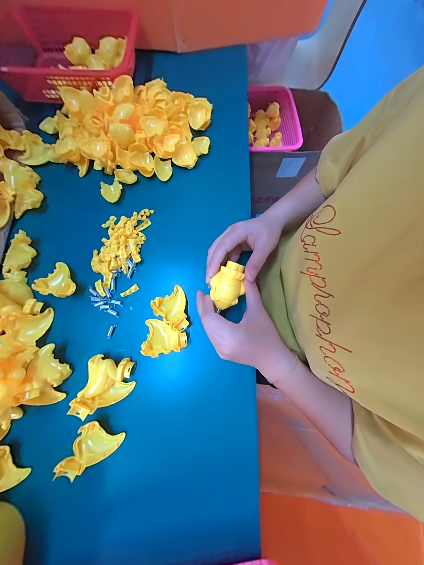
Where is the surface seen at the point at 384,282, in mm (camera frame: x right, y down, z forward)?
(161, 0, 167)

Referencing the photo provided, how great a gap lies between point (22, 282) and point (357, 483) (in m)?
0.686

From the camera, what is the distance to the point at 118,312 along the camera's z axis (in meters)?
0.304

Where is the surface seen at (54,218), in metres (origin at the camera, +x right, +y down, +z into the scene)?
(-0.306, -0.124, 0.349)

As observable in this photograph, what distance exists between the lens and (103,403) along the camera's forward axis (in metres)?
0.260

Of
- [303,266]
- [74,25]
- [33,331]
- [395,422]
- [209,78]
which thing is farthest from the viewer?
[209,78]

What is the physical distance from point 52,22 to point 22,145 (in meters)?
0.293

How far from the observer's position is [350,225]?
0.199m

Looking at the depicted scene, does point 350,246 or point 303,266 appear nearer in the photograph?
point 350,246

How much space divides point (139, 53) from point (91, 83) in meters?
0.220

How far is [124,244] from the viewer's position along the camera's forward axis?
0.318 metres

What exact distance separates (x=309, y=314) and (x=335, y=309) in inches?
1.29

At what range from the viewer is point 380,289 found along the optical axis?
0.556 ft

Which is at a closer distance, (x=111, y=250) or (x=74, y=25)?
(x=111, y=250)

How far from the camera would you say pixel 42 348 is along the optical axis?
0.261 metres

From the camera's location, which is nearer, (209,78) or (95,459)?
(95,459)

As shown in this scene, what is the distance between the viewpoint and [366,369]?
0.572 feet

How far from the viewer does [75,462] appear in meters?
0.240

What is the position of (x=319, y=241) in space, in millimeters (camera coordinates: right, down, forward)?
(133, -51, 223)

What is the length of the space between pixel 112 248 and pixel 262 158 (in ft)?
2.459

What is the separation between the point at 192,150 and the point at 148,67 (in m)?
0.405

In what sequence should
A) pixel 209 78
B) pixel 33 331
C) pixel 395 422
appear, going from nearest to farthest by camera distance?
pixel 395 422 < pixel 33 331 < pixel 209 78

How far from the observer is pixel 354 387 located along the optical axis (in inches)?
7.33
